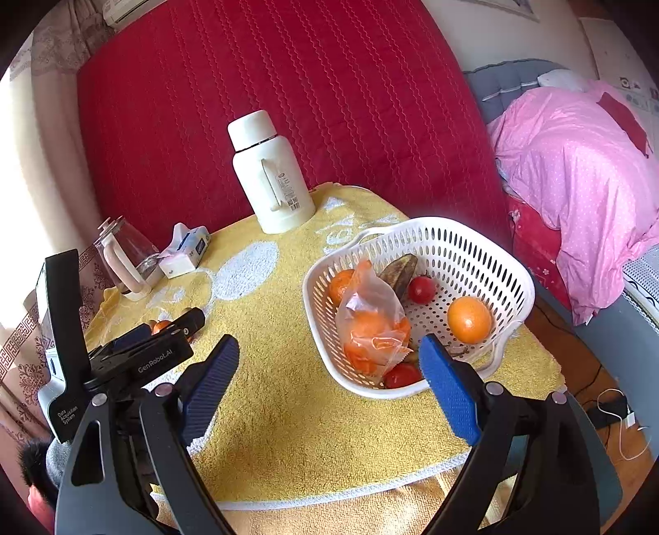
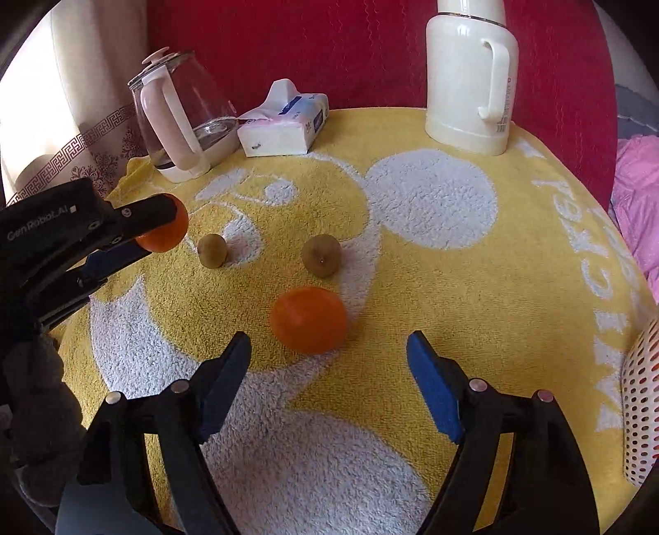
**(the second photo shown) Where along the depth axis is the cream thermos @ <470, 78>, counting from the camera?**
18.4 centimeters

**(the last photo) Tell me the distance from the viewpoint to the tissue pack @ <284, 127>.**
26.2 centimeters

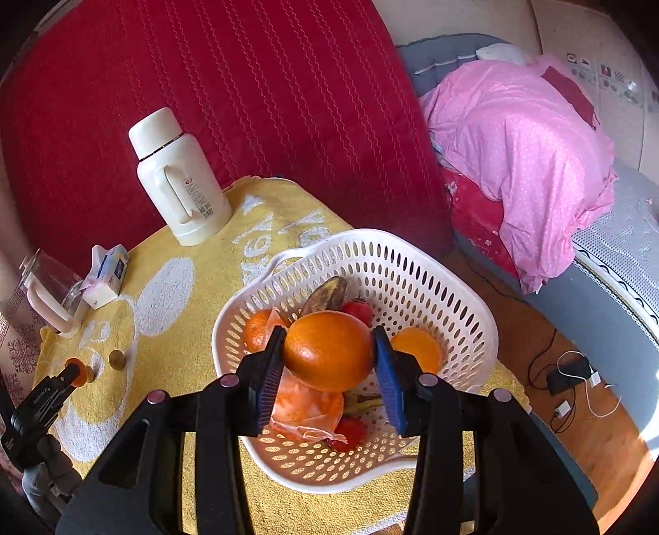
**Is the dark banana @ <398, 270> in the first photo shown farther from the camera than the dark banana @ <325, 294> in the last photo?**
Yes

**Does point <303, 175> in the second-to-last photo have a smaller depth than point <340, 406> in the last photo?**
No

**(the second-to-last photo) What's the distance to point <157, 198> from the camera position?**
11.3 centimeters

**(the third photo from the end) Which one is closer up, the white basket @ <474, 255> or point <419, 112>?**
The white basket @ <474, 255>

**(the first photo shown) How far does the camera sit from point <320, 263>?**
24.1 centimeters

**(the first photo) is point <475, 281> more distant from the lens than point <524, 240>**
No

